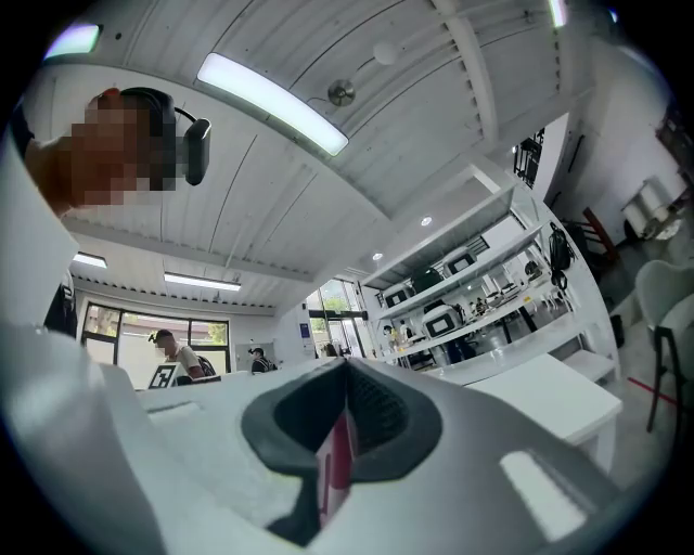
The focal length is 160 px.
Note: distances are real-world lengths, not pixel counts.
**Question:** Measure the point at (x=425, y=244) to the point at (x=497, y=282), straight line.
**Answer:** 6.74 m

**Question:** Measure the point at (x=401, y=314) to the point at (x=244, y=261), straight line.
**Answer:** 2.62 m

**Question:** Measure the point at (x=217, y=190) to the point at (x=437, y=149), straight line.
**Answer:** 2.70 m

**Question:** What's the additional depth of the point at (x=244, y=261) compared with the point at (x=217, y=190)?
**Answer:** 1.11 m

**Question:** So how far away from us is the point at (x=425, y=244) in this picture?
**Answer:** 1.50 m

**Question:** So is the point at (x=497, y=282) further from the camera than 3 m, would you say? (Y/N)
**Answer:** Y

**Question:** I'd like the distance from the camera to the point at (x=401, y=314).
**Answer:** 2.10 m

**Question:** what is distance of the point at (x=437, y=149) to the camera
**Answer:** 1.63 m

